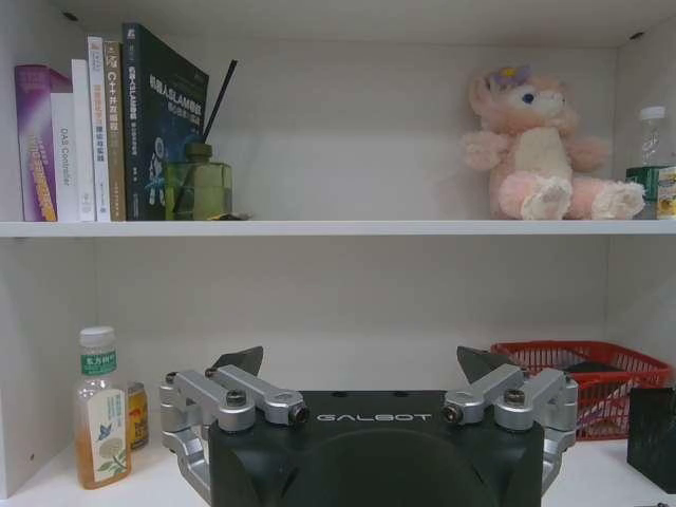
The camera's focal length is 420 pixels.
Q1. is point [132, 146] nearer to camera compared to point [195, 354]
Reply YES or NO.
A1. YES.

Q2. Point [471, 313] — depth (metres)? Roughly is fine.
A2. 0.80 m.

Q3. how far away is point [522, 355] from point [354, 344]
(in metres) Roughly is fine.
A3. 0.32 m.

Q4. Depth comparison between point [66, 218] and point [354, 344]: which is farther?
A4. Point [354, 344].

